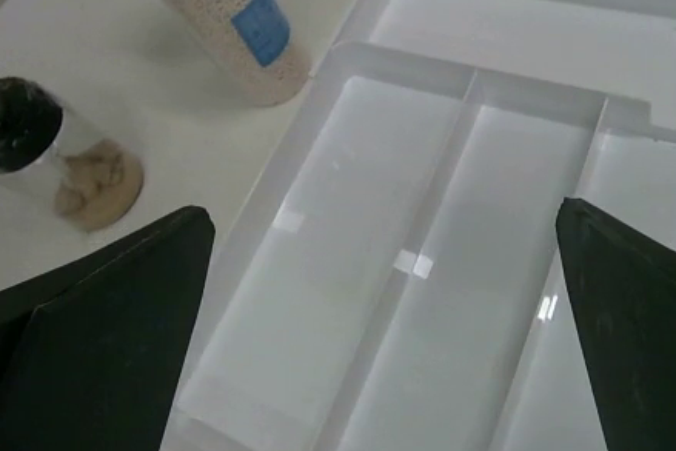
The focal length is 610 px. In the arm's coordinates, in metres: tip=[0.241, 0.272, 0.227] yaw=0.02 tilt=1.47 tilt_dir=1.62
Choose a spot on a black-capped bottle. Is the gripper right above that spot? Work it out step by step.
Black-capped bottle: pixel (23, 140)
Where the gripper would land: (494, 385)
Gap right in the image ≈ -0.251 m
Gap up in the image ≈ 0.128 m
Image right, in the arm's axes = (cos(yaw), sin(yaw)) = (cos(0.02), sin(0.02)) = (1.000, 0.020)
Image up, in the arm's axes = (-sin(yaw), cos(yaw)) = (-0.020, 1.000)
Move = gap right × image right + gap up × image up = -0.251 × (1.000, 0.020) + 0.128 × (-0.020, 1.000) = (-0.254, 0.123) m
Goal = tip + move = (0.241, 0.272) + (-0.254, 0.123) = (-0.013, 0.395) m
Distance to move = √((-0.254)² + 0.123²) = 0.282 m
Lined up (within 0.02 m)? 0.282 ≥ 0.02, so no
